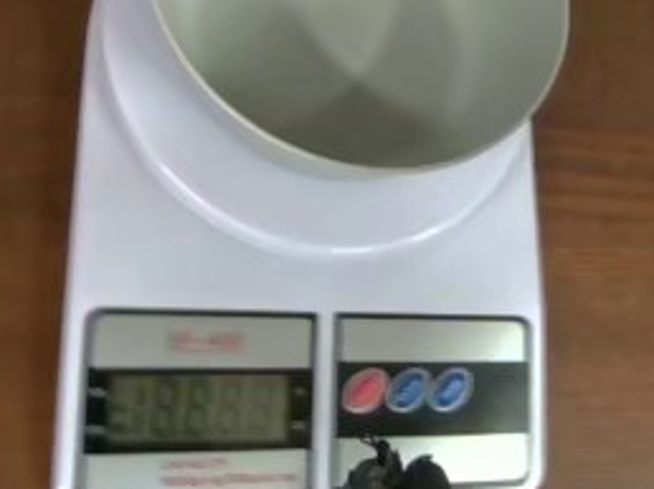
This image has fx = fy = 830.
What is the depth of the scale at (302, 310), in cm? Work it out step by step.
Actual size ≈ 15.1 cm
Opposite edges: (72, 224), (536, 224)
Size in pixels = 536 - 72 = 464 px
Distance = focal length · actual size / size in pixels = 830 · 15.1 / 464 = 27.0 cm
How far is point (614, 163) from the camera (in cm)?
33.9
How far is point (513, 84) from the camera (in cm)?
24.0
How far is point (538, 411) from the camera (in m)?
0.28
